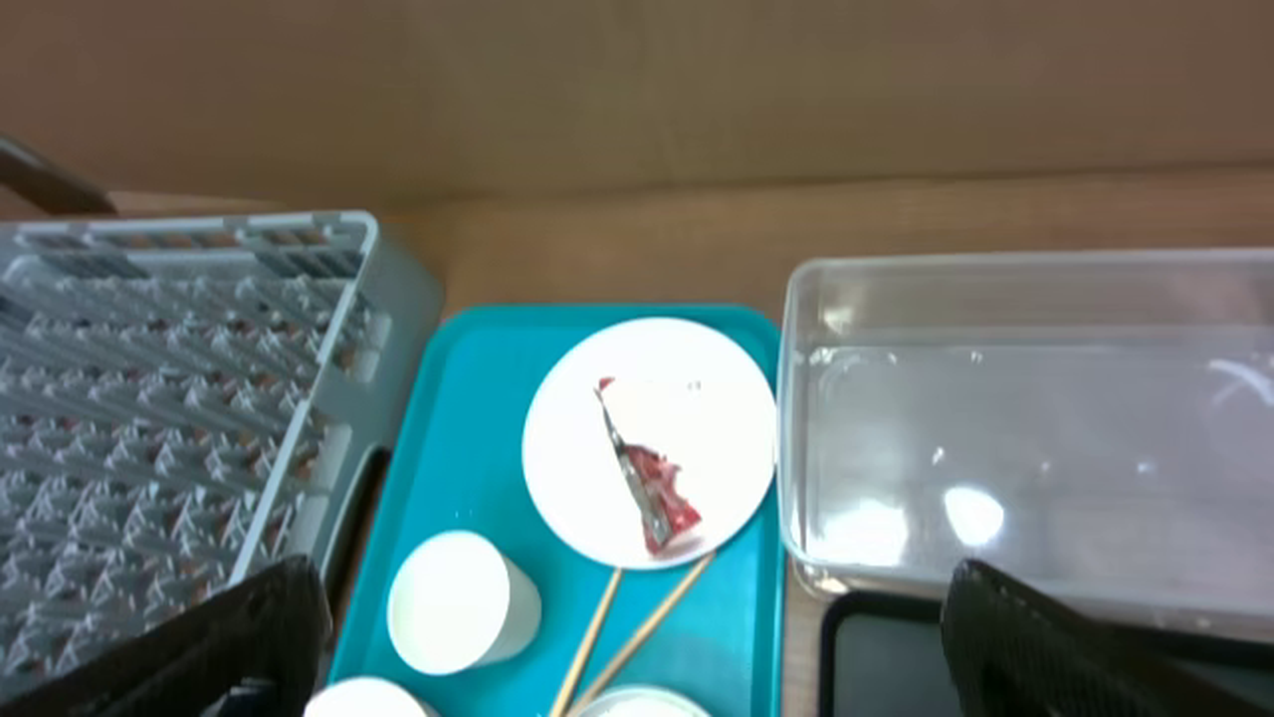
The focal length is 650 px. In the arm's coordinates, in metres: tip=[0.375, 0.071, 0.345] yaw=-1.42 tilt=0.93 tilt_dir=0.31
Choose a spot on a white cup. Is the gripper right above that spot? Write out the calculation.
White cup: pixel (462, 614)
Where the gripper would land: (755, 674)
Error right in the picture ≈ -0.159 m
Error up in the picture ≈ 0.029 m
Picture right, in the arm's axes = (cos(yaw), sin(yaw)) = (cos(-1.42), sin(-1.42)) = (0.150, -0.989)
Picture up, in the arm's axes = (-sin(yaw), cos(yaw)) = (0.989, 0.150)
Move = error right · picture right + error up · picture up = -0.159 · (0.150, -0.989) + 0.029 · (0.989, 0.150) = (0.005, 0.162) m
Target = tip + move = (0.375, 0.071) + (0.005, 0.162) = (0.380, 0.233) m
Length of the move = √(0.005² + 0.162²) = 0.162 m
Lined up (within 0.02 m)? 0.162 ≥ 0.02, so no
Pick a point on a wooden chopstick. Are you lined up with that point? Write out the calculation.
Wooden chopstick: pixel (612, 586)
Where the gripper would land: (755, 674)
Error right in the picture ≈ -0.091 m
Error up in the picture ≈ 0.054 m
Picture right, in the arm's axes = (cos(yaw), sin(yaw)) = (cos(-1.42), sin(-1.42)) = (0.150, -0.989)
Picture up, in the arm's axes = (-sin(yaw), cos(yaw)) = (0.989, 0.150)
Move = error right · picture right + error up · picture up = -0.091 · (0.150, -0.989) + 0.054 · (0.989, 0.150) = (0.040, 0.098) m
Target = tip + move = (0.375, 0.071) + (0.040, 0.098) = (0.415, 0.169) m
Length of the move = √(0.040² + 0.098²) = 0.106 m
Lined up (within 0.02 m)? 0.106 ≥ 0.02, so no
